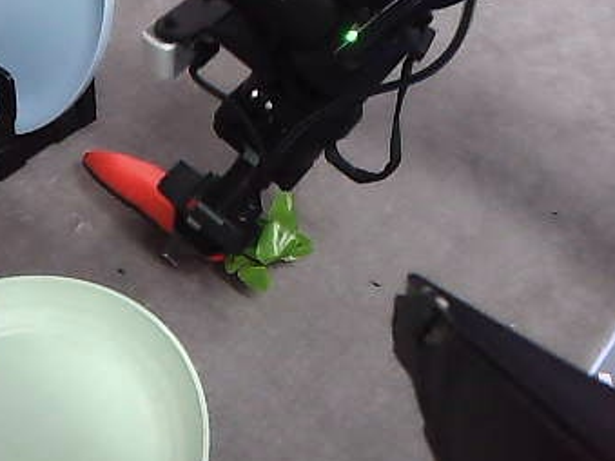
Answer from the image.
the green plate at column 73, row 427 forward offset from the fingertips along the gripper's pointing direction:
25cm
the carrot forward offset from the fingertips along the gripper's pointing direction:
40cm
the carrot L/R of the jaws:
Left
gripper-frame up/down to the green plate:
Down by 23cm
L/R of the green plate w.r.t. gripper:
Left
